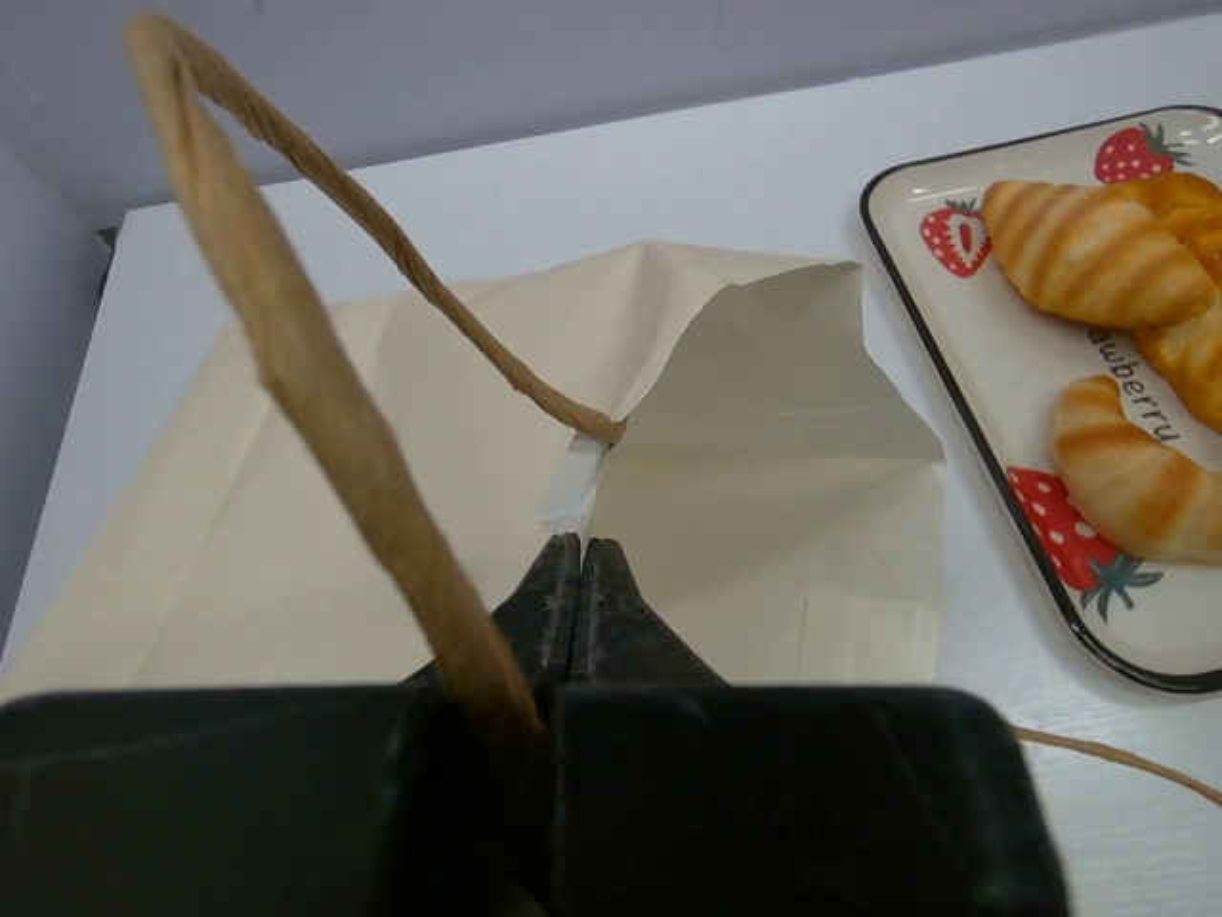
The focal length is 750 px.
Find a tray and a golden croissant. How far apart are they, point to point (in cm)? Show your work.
Tray: at (1003, 354), depth ~ 43.4 cm
Golden croissant: at (1148, 497), depth ~ 34.4 cm
Gap in the image plane ~ 8.3 cm
Depth gap = 43.4 - 34.4 = 9.0 cm
Distance = sqrt(gap in the image plane**2 + depth gap**2) = sqrt(8.3**2 + 9.0**2) = 12.2 cm
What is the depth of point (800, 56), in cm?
55.9
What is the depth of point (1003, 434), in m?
0.408
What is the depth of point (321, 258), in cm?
53.6
